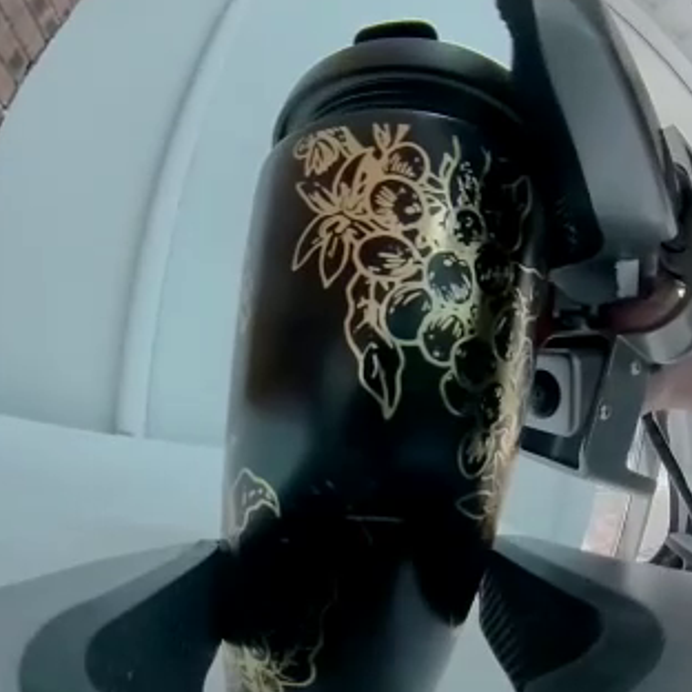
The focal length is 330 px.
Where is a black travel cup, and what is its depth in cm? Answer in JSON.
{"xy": [382, 358], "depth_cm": 7.4}
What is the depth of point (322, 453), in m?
0.078
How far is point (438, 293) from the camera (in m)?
0.074
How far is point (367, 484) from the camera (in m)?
0.077
